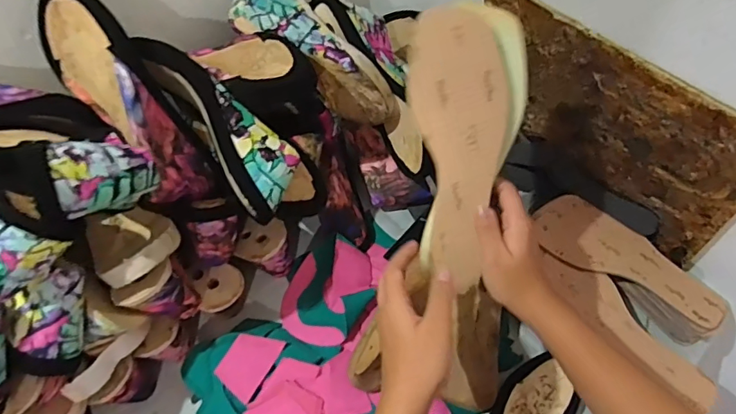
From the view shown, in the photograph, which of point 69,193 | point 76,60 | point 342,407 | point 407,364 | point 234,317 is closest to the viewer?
point 407,364

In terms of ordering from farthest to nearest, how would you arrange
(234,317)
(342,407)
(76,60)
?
(234,317) → (342,407) → (76,60)

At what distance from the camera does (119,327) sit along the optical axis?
0.527 metres

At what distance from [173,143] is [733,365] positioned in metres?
0.792

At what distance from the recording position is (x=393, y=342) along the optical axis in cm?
36.6

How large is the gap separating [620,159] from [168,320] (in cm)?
56.3

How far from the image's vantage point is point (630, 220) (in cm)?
60.6

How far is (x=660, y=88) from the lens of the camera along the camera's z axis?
1.557ft

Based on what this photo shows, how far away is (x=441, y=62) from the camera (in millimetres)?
424

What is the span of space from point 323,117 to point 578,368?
18.00 inches

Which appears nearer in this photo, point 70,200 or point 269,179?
point 70,200

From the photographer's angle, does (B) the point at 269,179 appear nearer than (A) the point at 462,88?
No

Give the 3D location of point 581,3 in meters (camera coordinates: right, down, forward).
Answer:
(0.234, -0.220, 0.535)

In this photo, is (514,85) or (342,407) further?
(342,407)

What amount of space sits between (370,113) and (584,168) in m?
0.286

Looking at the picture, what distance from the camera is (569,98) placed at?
0.581 m

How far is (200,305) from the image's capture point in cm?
60.3

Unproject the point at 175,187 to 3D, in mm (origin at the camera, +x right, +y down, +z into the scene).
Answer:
(-196, -18, 556)

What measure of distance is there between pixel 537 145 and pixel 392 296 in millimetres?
385

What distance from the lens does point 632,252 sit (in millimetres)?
576

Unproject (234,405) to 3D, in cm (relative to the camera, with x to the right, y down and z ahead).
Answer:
(-15.1, 23.1, 58.6)

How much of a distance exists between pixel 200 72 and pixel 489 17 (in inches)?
11.94

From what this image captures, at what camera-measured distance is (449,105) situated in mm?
423
